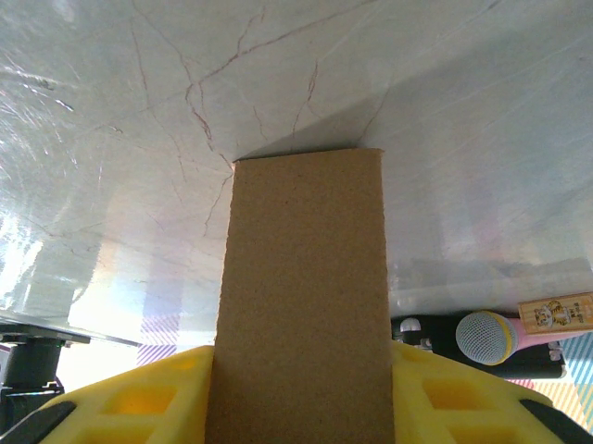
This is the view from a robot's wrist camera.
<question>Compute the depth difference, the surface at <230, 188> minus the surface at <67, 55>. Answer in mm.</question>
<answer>Close to 51 millimeters.</answer>
